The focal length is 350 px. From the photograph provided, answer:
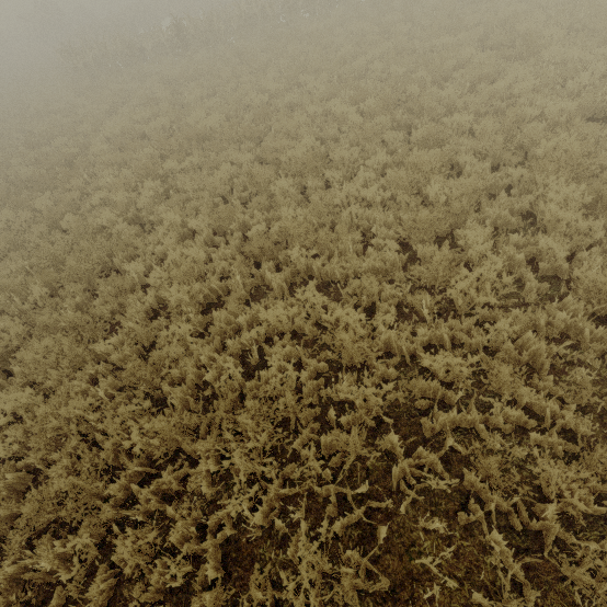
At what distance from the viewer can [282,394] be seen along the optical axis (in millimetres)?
4451

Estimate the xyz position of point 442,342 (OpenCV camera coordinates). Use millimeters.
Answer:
(1803, 503, 4646)

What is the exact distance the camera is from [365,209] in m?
6.61

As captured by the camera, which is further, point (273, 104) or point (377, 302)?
point (273, 104)

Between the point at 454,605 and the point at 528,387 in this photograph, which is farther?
the point at 528,387

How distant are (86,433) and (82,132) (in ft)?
44.2

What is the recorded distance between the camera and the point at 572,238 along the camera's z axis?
525 cm

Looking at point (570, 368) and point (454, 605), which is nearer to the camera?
point (454, 605)

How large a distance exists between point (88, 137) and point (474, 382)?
1407cm

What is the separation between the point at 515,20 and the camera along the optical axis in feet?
34.2

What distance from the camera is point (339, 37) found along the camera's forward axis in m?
13.8

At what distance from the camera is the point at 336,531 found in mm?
3377

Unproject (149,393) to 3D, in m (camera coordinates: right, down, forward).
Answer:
(-2.26, 1.32, 5.08)

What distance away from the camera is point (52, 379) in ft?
17.0

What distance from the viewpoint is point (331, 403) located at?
443cm

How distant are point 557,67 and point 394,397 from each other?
985 centimetres

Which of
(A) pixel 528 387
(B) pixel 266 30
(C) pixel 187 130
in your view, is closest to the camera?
(A) pixel 528 387

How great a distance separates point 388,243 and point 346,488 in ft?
11.9

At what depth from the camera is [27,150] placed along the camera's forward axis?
12721mm

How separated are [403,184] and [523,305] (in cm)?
296

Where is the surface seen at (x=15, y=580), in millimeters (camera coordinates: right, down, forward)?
(-3101, 2976, 3717)

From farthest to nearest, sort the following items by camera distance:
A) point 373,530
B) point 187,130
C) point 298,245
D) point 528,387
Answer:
point 187,130 > point 298,245 > point 528,387 > point 373,530

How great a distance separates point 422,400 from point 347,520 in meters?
1.46
